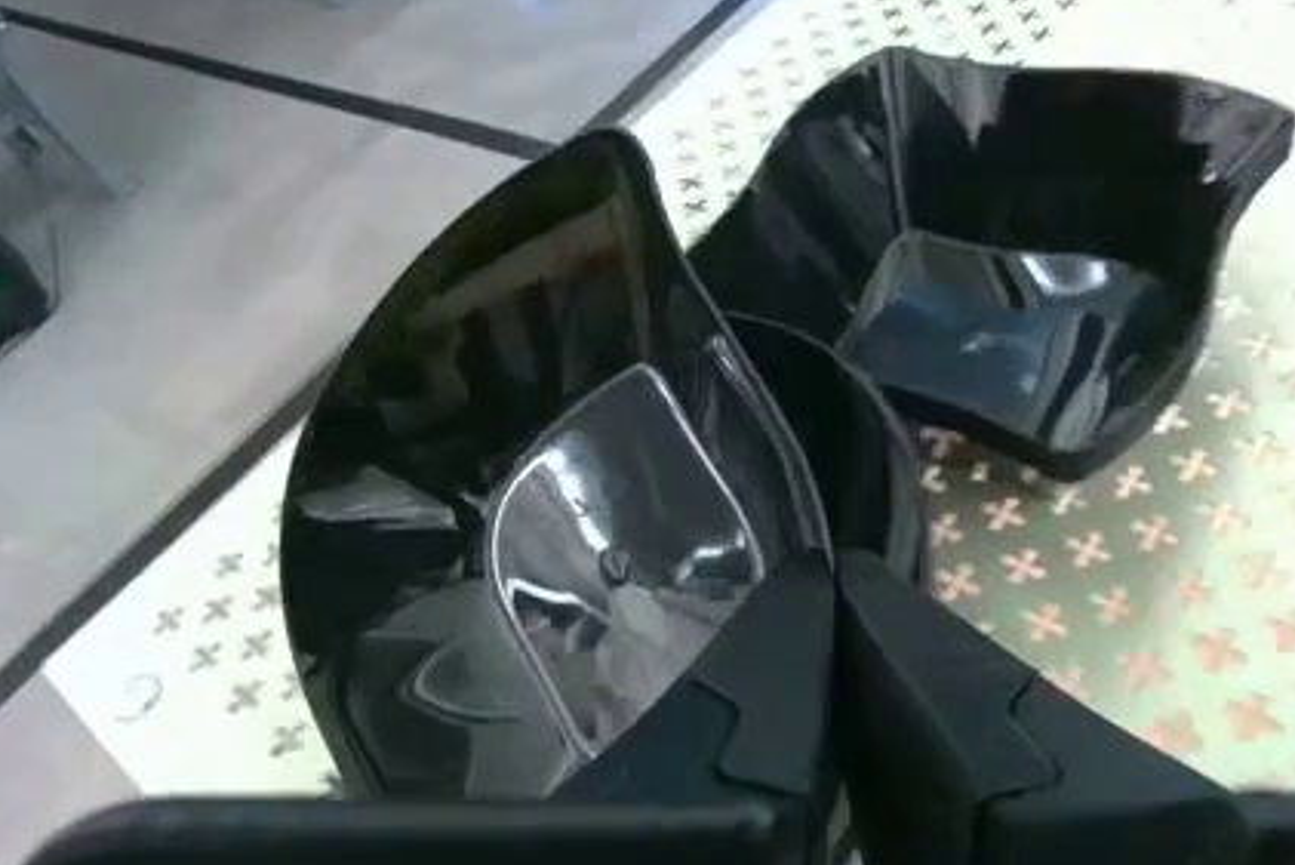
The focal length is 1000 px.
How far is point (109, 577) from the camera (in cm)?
167.1
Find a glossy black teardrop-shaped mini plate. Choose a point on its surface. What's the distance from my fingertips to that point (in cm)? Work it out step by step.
Where the fingertips would meet: pixel (834, 602), depth ~ 11.0 cm
Glossy black teardrop-shaped mini plate: pixel (976, 223), depth ~ 20.1 cm
Ahead = object depth - fingertip depth = 20.1 - 11.0 = 9.1 cm
Right of the fingertips ~ 3.7 cm
Down from the fingertips ~ -6.1 cm
Total distance = sqrt(ahead**2 + right**2 + down**2) = sqrt(9.1**2 + 3.7**2 + (-6.1)**2) = 11.6 cm
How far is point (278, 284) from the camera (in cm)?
212.4
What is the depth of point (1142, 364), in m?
0.173
